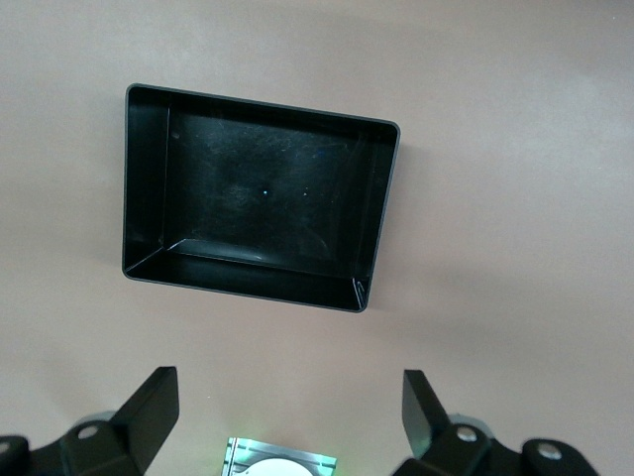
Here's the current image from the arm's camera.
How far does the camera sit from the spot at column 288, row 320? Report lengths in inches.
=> 24.1
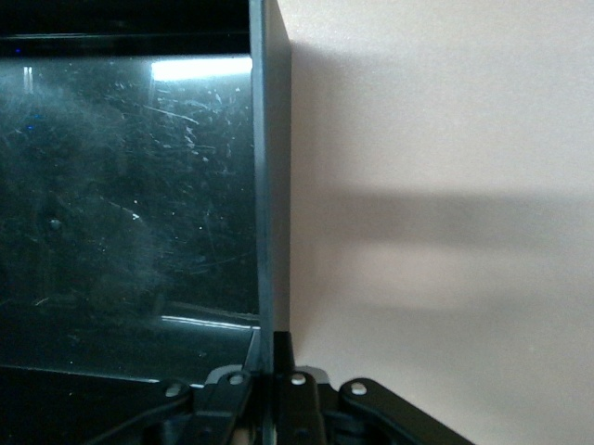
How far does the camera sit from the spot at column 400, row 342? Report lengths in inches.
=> 9.0
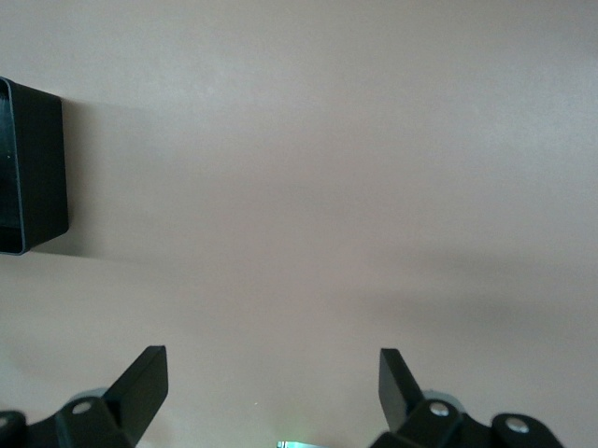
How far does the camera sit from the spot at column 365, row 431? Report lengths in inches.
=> 25.2
